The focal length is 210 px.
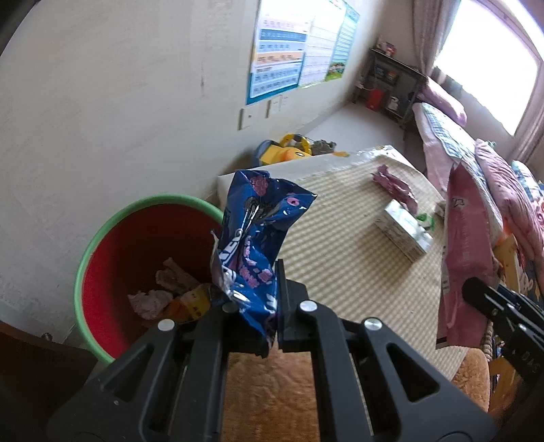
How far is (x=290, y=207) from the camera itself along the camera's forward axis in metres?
0.12

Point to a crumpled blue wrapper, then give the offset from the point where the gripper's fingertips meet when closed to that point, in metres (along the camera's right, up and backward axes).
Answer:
(259,231), offset (-0.005, 0.025, 0.022)

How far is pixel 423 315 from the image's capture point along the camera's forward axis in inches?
9.52

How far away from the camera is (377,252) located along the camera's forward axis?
1.003 ft

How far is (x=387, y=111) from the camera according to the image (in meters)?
2.02

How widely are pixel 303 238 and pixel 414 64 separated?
2778 mm

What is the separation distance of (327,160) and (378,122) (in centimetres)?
193.4

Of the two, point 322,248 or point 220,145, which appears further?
point 220,145

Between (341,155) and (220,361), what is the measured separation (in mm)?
478

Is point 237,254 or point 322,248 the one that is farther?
point 322,248

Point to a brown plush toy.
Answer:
(268, 394)

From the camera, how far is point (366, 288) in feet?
0.87

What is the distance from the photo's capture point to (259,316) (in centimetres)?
7.2

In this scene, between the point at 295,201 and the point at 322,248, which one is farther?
the point at 322,248

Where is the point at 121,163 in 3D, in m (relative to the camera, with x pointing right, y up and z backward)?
(-0.338, 0.114, -0.376)

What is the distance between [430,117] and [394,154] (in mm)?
1109

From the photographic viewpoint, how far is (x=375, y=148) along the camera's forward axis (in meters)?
0.51

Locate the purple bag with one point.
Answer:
(466, 245)

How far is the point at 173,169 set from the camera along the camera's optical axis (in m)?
0.55

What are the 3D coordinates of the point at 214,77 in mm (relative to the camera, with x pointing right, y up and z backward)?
(-151, 367, -466)
